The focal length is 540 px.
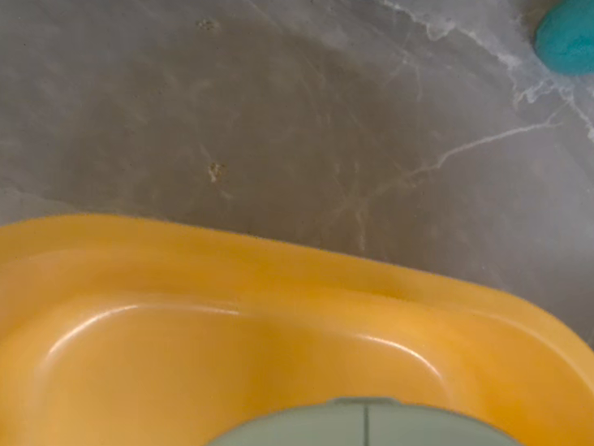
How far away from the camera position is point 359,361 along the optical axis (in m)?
0.159

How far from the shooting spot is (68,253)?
0.102 meters

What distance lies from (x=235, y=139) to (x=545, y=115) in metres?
0.101

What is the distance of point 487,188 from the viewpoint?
0.174 m

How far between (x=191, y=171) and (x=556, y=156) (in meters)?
0.117

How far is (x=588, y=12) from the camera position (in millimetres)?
162

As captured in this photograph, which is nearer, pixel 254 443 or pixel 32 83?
pixel 254 443

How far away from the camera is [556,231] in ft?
0.576

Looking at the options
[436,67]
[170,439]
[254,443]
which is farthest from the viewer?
[436,67]

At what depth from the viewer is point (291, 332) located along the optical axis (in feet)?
0.519

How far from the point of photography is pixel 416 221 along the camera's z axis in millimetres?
170

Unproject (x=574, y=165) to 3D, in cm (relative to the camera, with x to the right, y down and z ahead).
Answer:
(9.4, -1.8, 17.8)

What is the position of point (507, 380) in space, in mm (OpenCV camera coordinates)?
(55, 38, 133)

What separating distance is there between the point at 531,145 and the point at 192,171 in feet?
0.355

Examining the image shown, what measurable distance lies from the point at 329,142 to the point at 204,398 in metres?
0.080

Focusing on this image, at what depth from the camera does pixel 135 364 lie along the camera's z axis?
0.154 metres

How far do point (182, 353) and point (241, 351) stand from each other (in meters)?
0.017

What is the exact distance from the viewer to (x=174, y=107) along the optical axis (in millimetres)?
165

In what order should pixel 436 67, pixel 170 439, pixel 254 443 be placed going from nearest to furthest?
pixel 254 443, pixel 170 439, pixel 436 67

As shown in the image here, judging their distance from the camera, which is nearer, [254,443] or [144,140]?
[254,443]

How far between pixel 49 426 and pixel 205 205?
7.2cm

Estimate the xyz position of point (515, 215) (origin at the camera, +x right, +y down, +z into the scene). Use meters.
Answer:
(0.072, -0.002, 0.174)
